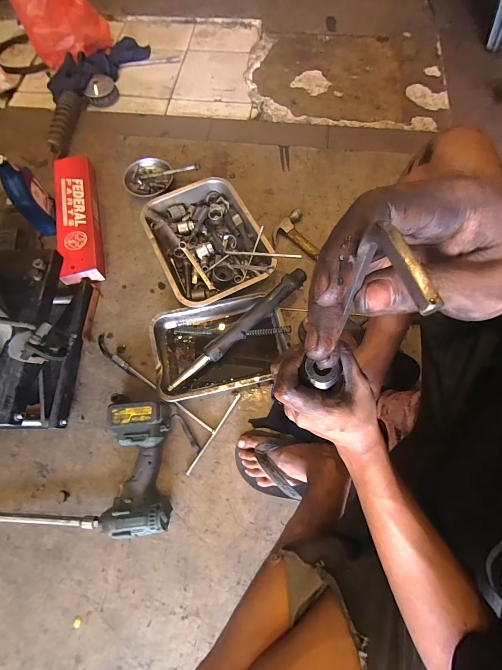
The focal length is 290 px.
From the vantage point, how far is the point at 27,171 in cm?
76.7

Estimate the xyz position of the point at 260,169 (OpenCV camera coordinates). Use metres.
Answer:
(0.031, -0.537, 0.952)

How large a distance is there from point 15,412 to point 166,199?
62.2 centimetres

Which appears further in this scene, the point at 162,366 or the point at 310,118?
the point at 310,118

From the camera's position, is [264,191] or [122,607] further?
[264,191]

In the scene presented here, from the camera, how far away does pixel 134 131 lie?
3.441 ft

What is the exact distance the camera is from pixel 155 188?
0.888 metres

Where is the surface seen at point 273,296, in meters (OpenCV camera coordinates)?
(0.051, -0.088, 0.672)

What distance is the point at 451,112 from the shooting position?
3.391ft

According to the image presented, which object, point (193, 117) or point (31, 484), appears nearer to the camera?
point (31, 484)

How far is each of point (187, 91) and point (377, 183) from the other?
2.783 ft

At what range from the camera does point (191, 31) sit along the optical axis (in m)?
1.398

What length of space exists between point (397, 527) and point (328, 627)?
0.142 metres

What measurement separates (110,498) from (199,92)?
4.669 ft

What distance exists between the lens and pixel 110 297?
793 millimetres

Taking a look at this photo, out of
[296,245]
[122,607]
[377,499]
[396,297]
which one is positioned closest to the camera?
[396,297]

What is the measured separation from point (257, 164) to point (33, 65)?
3.989 ft

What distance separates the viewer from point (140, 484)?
57.8cm

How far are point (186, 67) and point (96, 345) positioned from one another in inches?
50.44

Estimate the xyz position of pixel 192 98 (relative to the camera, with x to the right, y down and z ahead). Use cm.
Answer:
(-22.9, -92.7, 115.2)

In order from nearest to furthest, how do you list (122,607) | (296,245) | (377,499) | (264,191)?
(377,499) → (122,607) → (296,245) → (264,191)

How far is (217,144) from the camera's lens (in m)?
1.010

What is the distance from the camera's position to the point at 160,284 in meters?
0.796
